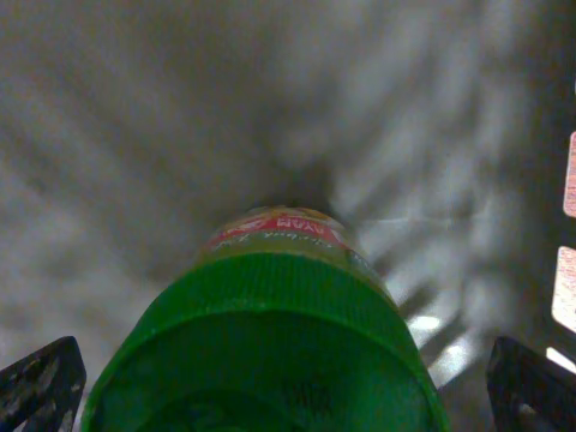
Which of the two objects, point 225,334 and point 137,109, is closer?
point 225,334

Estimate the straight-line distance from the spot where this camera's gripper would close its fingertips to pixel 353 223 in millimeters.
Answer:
63

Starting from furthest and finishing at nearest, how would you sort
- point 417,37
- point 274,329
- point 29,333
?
1. point 29,333
2. point 417,37
3. point 274,329

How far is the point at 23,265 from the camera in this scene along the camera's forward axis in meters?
0.150

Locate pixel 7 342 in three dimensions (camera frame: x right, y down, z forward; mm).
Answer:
(-114, 52, 158)

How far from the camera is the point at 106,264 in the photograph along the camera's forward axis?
0.489ft

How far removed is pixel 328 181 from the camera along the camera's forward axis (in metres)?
0.140

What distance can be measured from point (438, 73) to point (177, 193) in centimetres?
10.1

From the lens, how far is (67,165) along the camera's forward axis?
141mm

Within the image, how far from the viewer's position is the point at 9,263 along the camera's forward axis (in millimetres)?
150

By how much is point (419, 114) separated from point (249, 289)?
95 millimetres

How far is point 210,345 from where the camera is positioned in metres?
0.068

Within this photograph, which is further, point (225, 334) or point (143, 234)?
point (143, 234)

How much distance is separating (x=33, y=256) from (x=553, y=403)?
0.167 meters

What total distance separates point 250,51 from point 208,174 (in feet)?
0.147

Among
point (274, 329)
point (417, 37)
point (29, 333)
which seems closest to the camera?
point (274, 329)

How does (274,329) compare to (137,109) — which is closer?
(274,329)

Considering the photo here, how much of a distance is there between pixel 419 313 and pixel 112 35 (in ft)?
0.491

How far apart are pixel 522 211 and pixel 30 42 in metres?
0.181

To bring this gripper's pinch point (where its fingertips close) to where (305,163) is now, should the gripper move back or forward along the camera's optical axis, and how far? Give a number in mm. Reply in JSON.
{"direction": "forward", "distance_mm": 44}

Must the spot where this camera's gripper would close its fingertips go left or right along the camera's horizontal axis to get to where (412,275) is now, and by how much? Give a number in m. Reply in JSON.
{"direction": "right", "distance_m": 0.047}

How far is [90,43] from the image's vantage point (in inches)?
5.19

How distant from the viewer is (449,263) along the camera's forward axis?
14.6 centimetres

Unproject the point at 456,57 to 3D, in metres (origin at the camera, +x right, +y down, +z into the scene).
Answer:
(0.057, -0.053, 0.130)

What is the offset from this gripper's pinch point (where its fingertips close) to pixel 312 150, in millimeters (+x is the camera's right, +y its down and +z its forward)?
(9, -58, 43)

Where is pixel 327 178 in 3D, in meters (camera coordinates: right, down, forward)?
(0.014, -0.014, 0.140)

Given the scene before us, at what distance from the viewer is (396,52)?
0.130 m
